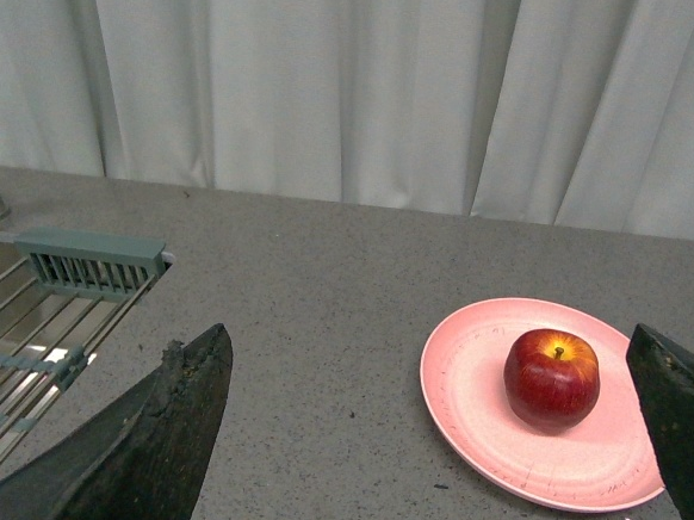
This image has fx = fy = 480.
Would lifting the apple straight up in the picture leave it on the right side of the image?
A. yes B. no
A
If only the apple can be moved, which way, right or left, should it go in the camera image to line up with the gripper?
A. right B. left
B
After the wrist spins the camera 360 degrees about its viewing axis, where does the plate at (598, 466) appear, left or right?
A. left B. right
B
